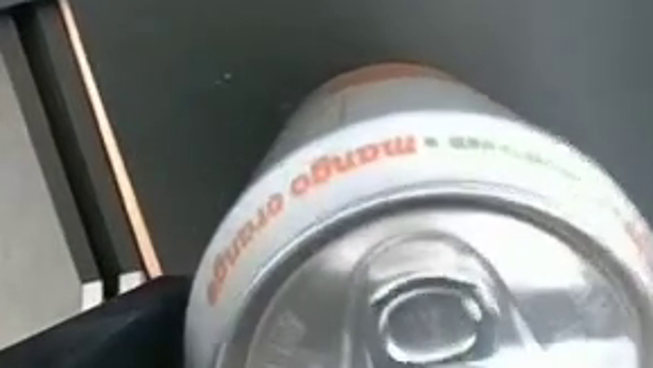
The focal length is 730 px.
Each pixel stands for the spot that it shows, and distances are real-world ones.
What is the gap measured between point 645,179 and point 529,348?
144 mm

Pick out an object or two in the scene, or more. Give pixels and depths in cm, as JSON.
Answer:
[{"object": "upright orange can", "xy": [430, 357], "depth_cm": 8.4}]

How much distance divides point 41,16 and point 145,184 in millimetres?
54

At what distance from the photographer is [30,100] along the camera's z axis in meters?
0.217

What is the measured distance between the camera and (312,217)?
0.081 metres

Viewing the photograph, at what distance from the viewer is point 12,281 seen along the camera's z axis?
3.886ft

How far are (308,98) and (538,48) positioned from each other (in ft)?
0.219

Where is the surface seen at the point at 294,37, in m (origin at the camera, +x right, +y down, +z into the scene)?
(-0.008, -0.041, 0.208)

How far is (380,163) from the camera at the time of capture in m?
0.082

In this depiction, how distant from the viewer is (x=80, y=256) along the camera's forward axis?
0.229 meters

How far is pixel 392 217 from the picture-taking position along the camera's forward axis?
0.262 feet

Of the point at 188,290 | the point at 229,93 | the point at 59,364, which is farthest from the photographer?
the point at 229,93

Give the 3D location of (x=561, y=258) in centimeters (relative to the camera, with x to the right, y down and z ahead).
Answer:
(2.7, 0.8, 8.1)

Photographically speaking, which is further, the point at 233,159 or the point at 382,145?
the point at 233,159

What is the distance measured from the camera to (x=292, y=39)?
0.208m

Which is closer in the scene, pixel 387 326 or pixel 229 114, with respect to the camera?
pixel 387 326

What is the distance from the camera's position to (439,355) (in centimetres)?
8.4

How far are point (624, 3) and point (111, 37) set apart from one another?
14.5cm
